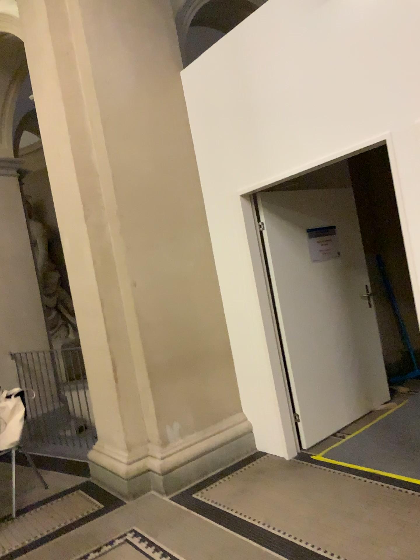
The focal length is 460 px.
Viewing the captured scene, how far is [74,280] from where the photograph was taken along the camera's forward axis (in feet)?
11.8

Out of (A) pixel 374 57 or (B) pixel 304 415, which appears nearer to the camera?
(A) pixel 374 57

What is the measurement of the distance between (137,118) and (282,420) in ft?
8.37

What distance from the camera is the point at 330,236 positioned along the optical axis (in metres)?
4.11

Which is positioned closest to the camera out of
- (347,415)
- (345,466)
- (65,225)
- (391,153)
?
(391,153)

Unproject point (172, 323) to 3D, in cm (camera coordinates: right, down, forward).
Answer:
(-28, 38, 357)

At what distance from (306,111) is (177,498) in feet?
8.60

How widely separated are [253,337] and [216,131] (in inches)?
62.9

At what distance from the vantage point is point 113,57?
3488mm

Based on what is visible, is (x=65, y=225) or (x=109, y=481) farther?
(x=65, y=225)

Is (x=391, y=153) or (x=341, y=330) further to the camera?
(x=341, y=330)

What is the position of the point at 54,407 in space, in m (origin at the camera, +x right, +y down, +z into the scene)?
(-1.60, 1.38, 4.82)

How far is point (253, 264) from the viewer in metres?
3.50

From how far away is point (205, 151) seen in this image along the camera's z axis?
3680 millimetres

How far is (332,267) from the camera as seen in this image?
13.5 feet

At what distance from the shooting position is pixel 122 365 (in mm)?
3432

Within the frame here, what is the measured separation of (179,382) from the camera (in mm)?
3545

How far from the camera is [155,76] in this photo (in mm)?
3691

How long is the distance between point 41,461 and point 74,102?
10.1 ft

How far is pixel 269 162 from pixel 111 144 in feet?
3.82

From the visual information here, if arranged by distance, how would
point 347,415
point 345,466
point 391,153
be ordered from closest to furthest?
1. point 391,153
2. point 345,466
3. point 347,415

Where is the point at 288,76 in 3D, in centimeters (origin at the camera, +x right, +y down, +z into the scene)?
(51, -125, 294)

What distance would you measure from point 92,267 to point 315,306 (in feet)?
6.05
